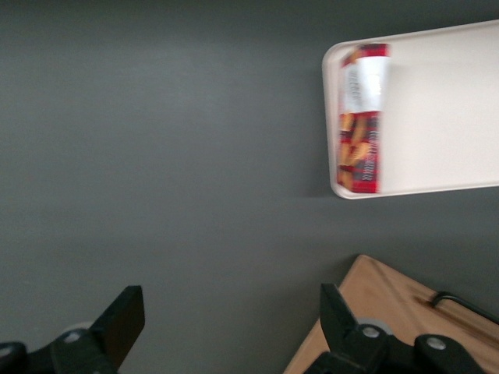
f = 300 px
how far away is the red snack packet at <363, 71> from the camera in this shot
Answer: From where the picture was taken, the red snack packet at <363, 71> is about 42.5 cm away.
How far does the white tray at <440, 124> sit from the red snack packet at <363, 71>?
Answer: From the red snack packet at <363, 71> to the white tray at <440, 124> it is 19.1 cm.
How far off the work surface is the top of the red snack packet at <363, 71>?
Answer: The top of the red snack packet at <363, 71> is 9.7 cm above the work surface.
